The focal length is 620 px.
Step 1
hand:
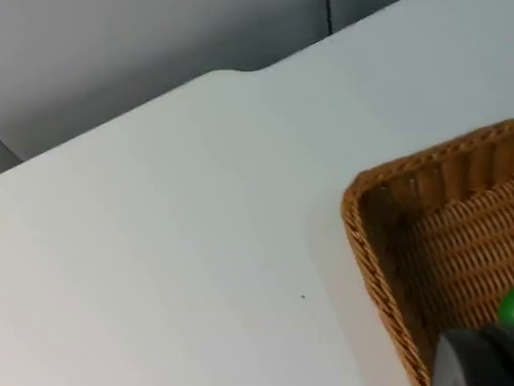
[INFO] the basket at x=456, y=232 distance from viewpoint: 54.2 cm
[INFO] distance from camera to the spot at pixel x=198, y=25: 67.7 cm
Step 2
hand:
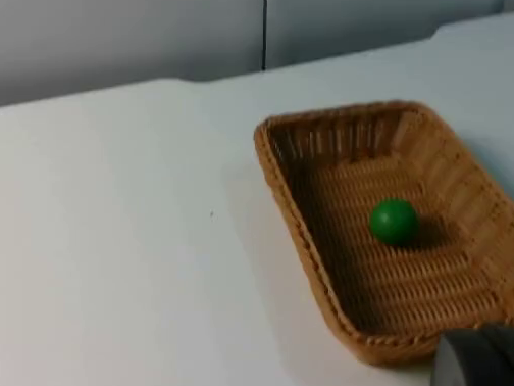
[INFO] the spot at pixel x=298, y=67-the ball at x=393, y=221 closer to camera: The ball at x=393, y=221
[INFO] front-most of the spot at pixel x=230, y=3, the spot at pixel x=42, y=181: The spot at pixel x=42, y=181
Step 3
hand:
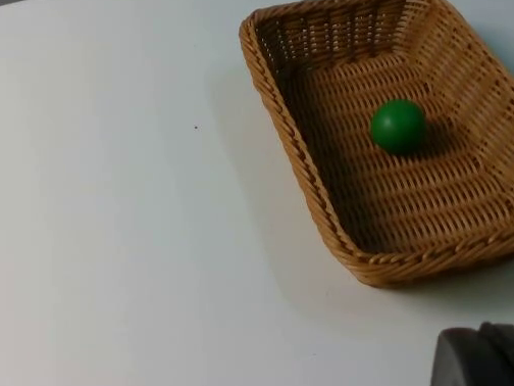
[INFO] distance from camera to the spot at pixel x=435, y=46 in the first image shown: 63.2 cm
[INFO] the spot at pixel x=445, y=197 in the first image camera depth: 54.6 cm
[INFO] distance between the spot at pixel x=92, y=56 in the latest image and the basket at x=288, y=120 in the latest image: 26.0 cm
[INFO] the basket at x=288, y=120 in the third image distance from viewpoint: 48.4 cm
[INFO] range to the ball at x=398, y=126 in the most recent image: 50.4 cm
